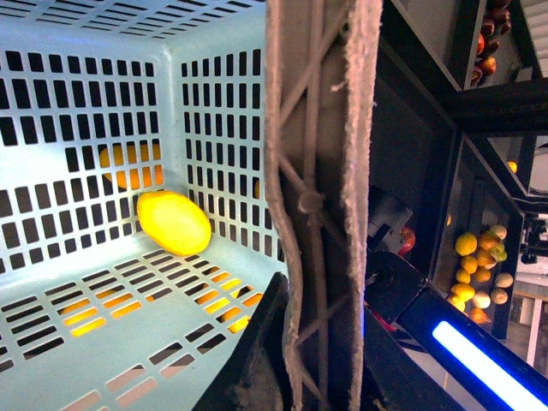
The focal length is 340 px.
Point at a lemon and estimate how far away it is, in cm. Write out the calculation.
Pixel: (174, 222)
Edges: (141, 195), (205, 247)
Apparent span = √((205 − 141)² + (247 − 195)²) = 82 px
Actual span ≈ 7.8 cm
Depth = focal length × actual span / apparent span = 340 × 7.8 / 82 = 32.3 cm
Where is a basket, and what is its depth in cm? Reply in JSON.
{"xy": [115, 323], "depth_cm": 25.7}
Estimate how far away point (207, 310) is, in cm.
27.8
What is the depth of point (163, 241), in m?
0.325
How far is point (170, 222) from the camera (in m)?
0.321
